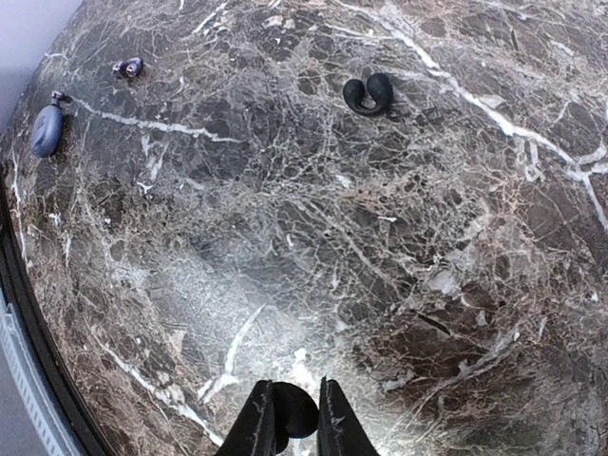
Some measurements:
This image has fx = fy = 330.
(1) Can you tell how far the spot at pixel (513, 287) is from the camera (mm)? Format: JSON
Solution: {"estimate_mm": 121}
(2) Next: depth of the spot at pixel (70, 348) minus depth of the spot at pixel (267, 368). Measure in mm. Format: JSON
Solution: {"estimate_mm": 65}
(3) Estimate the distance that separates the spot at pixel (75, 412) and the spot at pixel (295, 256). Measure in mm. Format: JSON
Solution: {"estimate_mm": 248}
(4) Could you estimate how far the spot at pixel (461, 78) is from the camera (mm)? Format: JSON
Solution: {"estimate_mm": 145}
